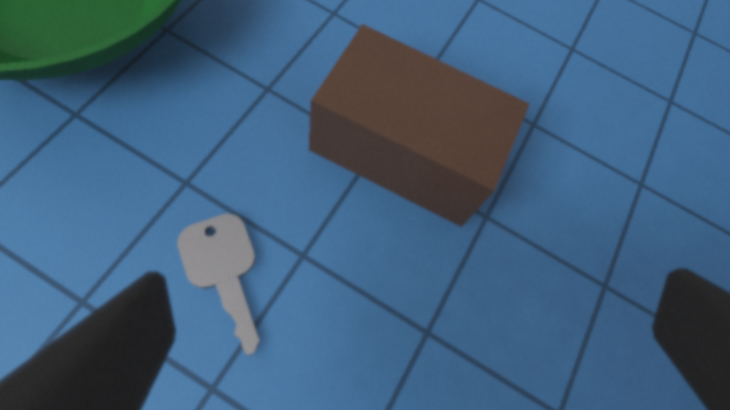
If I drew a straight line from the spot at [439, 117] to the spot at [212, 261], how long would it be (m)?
0.09 m
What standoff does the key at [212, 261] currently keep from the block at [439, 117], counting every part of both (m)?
0.04 m
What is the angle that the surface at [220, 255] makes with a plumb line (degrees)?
90°
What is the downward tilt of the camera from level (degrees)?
67°
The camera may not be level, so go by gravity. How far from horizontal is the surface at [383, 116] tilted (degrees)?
0°
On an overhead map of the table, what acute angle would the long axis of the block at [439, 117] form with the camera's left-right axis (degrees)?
26°
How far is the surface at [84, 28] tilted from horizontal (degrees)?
0°
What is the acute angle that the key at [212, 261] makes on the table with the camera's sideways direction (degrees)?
67°
